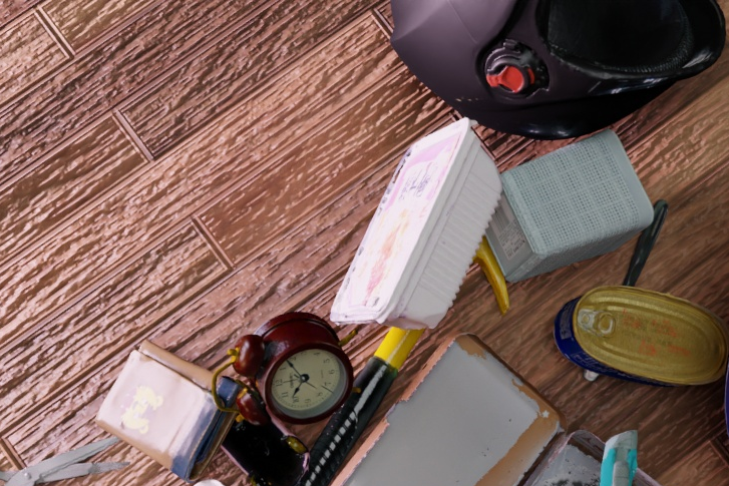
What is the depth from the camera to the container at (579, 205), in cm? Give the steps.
Edges: (488, 240), (638, 178)
True size across the view ≈ 13.8 cm
Size in pixels = sqrt((638 - 488)^2 + (240 - 178)^2) = 162 px
Focal length ≈ 920 px
Depth = focal length * true size / size in pixels = 920 * 13.8 / 162 = 78.4 cm
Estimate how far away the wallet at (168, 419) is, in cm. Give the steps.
Edges: (119, 374), (225, 435)
True size across the view ≈ 10.3 cm
Size in pixels = sqrt((225 - 119)^2 + (435 - 374)^2) = 122 px
Depth = focal length * true size / size in pixels = 920 * 10.3 / 122 = 77.7 cm
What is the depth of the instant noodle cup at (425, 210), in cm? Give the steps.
Edges: (466, 118), (367, 324)
True size across the view ≈ 18.4 cm
Size in pixels = sqrt((466 - 367)^2 + (324 - 118)^2) = 229 px
Depth = focal length * true size / size in pixels = 920 * 18.4 / 229 = 73.9 cm
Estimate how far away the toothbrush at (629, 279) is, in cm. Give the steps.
Edges: (664, 199), (588, 380)
True size across the view ≈ 17.6 cm
Size in pixels = sqrt((664 - 588)^2 + (380 - 199)^2) = 196 px
Depth = focal length * true size / size in pixels = 920 * 17.6 / 196 = 82.6 cm
